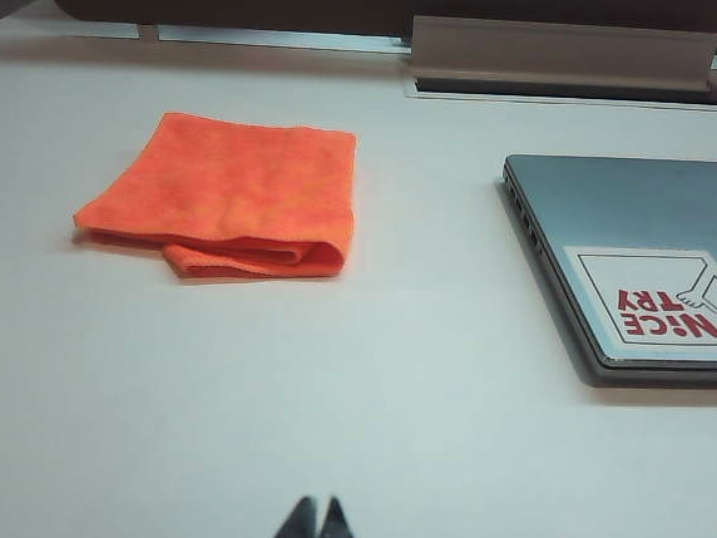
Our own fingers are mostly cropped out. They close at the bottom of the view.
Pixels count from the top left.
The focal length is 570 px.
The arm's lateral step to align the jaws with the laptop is 17.6 centimeters to the right.
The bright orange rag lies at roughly 38.2 centimeters from the camera.
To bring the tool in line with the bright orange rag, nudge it left.
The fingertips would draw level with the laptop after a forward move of 26.0 centimeters.
